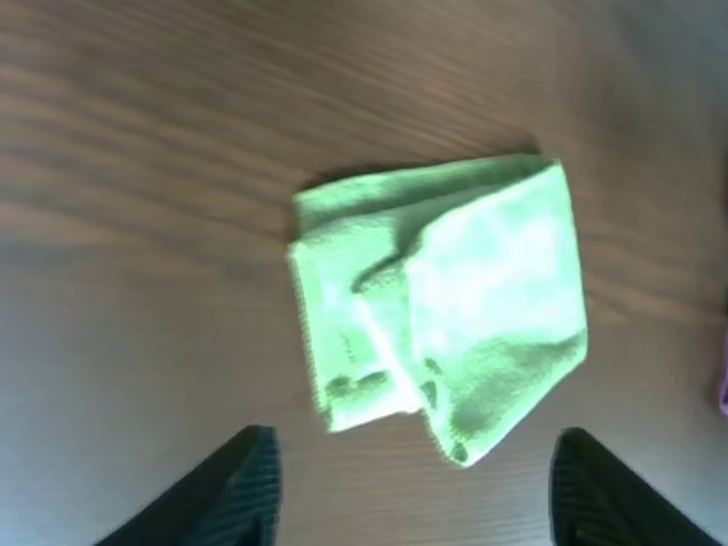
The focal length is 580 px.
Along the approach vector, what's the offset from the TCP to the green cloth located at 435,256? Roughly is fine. around 17 cm
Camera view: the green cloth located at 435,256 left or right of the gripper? right
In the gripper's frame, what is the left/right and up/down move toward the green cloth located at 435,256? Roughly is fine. right by 1 cm; down by 5 cm
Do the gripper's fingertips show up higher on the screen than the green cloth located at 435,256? no
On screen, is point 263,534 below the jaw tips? yes
